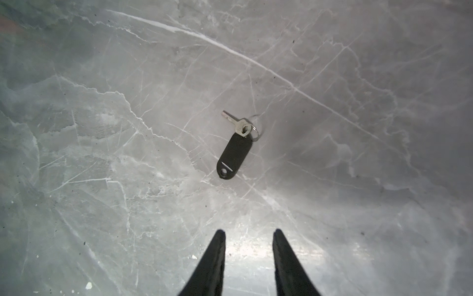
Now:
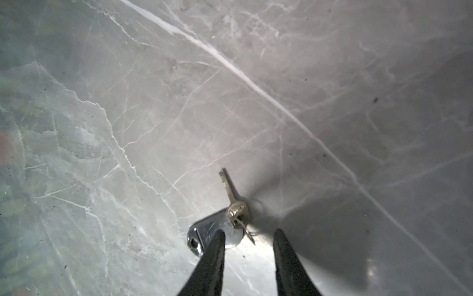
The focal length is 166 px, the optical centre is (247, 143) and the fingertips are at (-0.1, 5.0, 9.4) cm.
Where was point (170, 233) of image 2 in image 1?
[183, 166]
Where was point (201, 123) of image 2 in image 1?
[199, 82]
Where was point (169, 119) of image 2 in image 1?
[176, 85]
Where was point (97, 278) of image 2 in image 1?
[119, 236]
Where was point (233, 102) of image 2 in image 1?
[218, 63]
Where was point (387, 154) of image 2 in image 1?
[304, 67]
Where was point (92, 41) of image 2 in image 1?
[111, 49]
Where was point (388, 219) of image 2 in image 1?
[311, 100]
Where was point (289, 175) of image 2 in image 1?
[257, 95]
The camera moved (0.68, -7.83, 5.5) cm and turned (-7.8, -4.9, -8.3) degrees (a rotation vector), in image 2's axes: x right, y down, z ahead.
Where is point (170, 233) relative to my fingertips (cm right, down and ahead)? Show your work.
Same point in image 1: (183, 166)
Lens distortion: small
Corrected for the turn = (183, 166) rotated by (7.8, 4.9, 8.3) degrees = (198, 135)
Shift in y = 135 - 233 = -98 px
Pixels from centre = 135 - 143 = -8 px
Depth = (focal length · move down - pixels from centre · move ahead) / shift = (166 · (-7.83) - (-8) · 5.5) / (-98) = (-1299.78 - (-44)) / (-98) = -1255.78 / (-98) = 12.8 cm
Right of the camera ≈ -6.1 cm
Down from the camera ≈ 6.5 cm
Offset = (right, down, depth) - fingertips = (-6.1, 6.5, 12.8) - (-0.1, 5.0, 9.4) = (-6.0, 1.5, 3.4) cm
Between the fingers? no
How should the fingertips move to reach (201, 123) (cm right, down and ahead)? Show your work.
Same point in image 1: (199, 82)
Lens distortion: small
Corrected for the turn = (199, 82) rotated by (7.8, 4.9, 8.3) degrees = (223, 51)
Shift in y = 51 - 123 = -72 px
Pixels from centre = 51 - 143 = -92 px
Depth = (focal length · move down - pixels from centre · move ahead) / shift = (166 · (-7.83) - (-92) · 5.5) / (-72) = (-1299.78 - (-506)) / (-72) = -793.78 / (-72) = 11.0 cm
Right of the camera = (x - centre x) · depth / focal length = (201 - 247) · 11.0 / 166 = -3.0 cm
Down from the camera = (y - centre y) · depth / focal length = (123 - 143) · 11.0 / 166 = -1.3 cm
Offset = (right, down, depth) - fingertips = (-3.0, -1.3, 11.0) - (-0.1, 5.0, 9.4) = (-2.9, -6.3, 1.6) cm
Between the fingers? no
